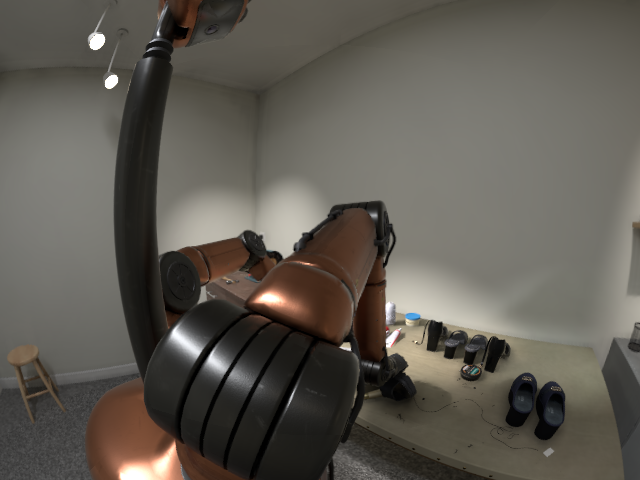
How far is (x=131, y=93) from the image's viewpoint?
180mm

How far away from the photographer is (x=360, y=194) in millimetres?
1439

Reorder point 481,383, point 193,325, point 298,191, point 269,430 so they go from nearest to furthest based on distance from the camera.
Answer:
point 269,430 < point 193,325 < point 481,383 < point 298,191

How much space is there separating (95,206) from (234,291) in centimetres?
126.8

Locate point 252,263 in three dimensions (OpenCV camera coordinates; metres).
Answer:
(-0.189, 0.066, 0.677)

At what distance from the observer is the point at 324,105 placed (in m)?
1.591

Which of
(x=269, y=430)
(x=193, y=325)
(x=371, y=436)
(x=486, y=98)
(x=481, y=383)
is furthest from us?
(x=371, y=436)

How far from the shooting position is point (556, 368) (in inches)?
20.23

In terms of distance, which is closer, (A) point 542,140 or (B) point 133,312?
(B) point 133,312

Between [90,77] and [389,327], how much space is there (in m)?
2.734

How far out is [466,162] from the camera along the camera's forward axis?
3.210 feet

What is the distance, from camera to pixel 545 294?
73.7 centimetres

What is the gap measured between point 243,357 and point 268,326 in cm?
3.2

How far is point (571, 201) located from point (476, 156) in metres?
0.490

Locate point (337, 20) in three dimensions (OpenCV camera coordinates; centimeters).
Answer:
(11.2, -140.0, 114.9)

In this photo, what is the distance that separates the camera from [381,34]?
118.5cm

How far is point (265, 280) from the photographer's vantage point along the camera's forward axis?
18.1 cm

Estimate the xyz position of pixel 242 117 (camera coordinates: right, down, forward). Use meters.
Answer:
(-0.744, -1.176, 2.111)

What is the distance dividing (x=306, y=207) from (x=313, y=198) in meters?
0.096

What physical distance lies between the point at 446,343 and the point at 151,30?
7.755 ft

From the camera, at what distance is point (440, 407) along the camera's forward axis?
0.520m

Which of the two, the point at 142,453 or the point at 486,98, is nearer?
the point at 142,453

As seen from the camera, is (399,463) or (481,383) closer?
(481,383)
